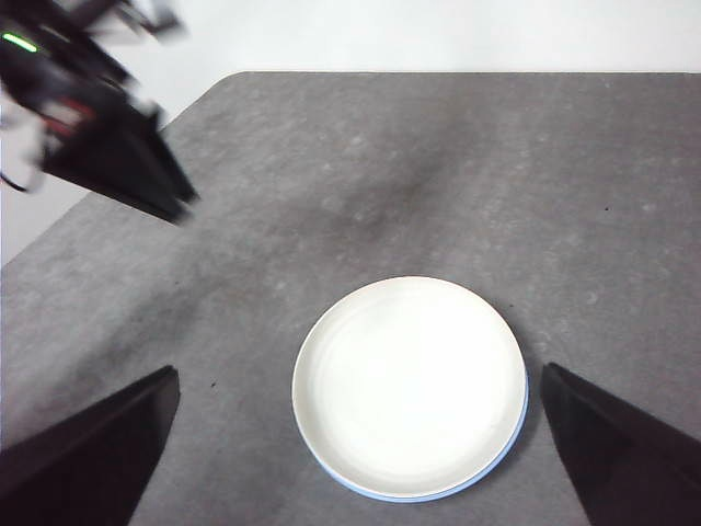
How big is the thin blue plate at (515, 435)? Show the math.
True span ≈ 20.2 cm
Opposite edges: (301, 433), (519, 346)
Span in pixels = √((519 − 301)² + (433 − 346)²) = 235 px
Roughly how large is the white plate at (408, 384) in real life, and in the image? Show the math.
True span ≈ 20.3 cm
Opposite edges: (304, 442), (515, 337)
Span in pixels = √((515 − 304)² + (442 − 337)²) = 236 px
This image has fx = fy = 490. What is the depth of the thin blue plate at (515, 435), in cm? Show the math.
Depth = focal length × true span / span in pixels = 490 × 20.2 / 235 = 42.1 cm
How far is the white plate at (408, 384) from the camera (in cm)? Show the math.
Depth = focal length × true span / span in pixels = 490 × 20.3 / 236 = 42.1 cm
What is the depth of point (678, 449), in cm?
8.1
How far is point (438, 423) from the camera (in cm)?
42.2
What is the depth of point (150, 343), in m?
0.57
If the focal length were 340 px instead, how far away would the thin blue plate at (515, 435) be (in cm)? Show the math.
Depth = focal length × true span / span in pixels = 340 × 20.2 / 235 = 29.2 cm
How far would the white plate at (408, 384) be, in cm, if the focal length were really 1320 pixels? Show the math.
Depth = focal length × true span / span in pixels = 1320 × 20.3 / 236 = 113.5 cm
